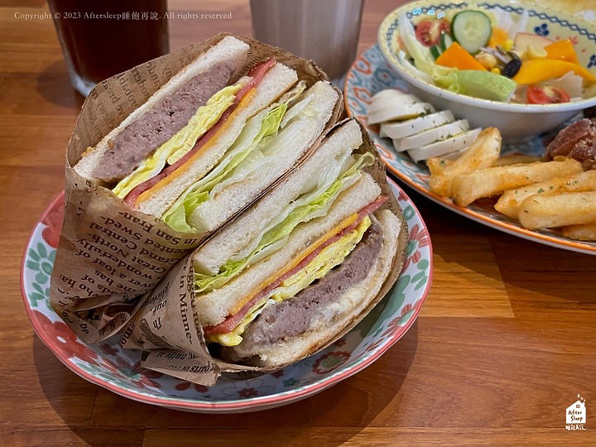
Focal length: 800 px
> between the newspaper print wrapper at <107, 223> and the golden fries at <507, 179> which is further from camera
I think the golden fries.
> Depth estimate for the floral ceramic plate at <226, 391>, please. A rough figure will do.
Looks like 15 inches.
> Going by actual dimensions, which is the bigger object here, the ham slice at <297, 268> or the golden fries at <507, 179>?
The ham slice, at its longest.
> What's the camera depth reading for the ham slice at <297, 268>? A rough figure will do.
I'd estimate 16 inches.
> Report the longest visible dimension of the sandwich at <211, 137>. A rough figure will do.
Around 5 inches long.
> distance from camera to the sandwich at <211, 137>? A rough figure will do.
About 16 inches from the camera.
